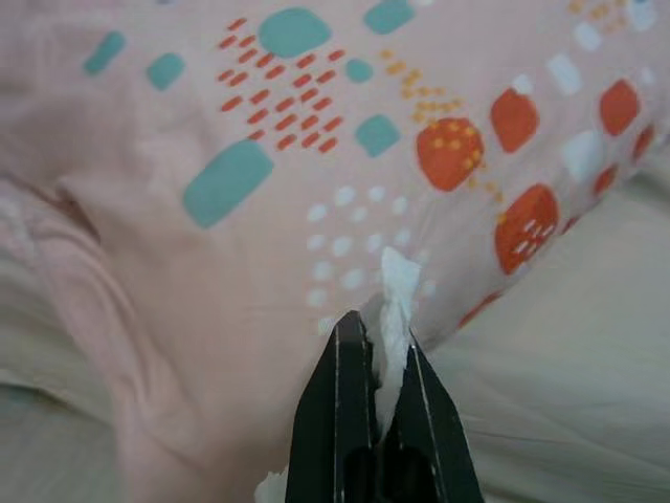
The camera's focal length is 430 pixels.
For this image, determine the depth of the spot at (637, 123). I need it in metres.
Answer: about 0.232 metres
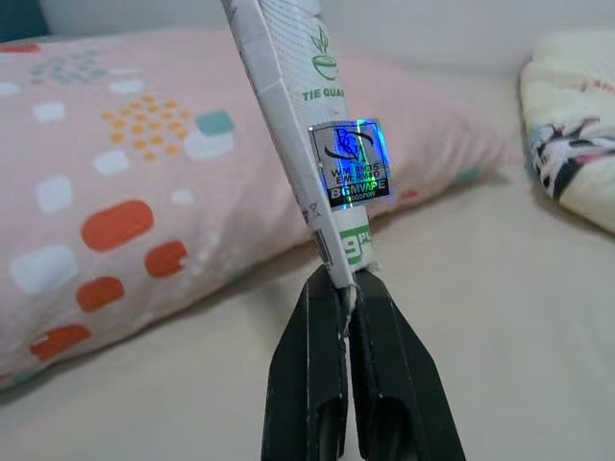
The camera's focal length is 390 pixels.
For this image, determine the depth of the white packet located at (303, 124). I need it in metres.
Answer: about 0.094 metres
